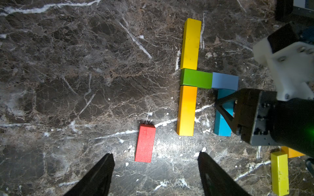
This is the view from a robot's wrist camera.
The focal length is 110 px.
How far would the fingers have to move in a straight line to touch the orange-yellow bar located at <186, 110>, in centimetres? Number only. 13.5
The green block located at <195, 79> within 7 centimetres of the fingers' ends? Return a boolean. false
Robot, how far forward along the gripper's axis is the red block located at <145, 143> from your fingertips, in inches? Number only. 3.1
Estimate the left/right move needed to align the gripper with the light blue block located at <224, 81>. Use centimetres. right by 14.3
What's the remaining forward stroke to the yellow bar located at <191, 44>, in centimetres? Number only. 16.8
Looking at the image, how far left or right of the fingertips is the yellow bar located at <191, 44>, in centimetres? right by 7.2
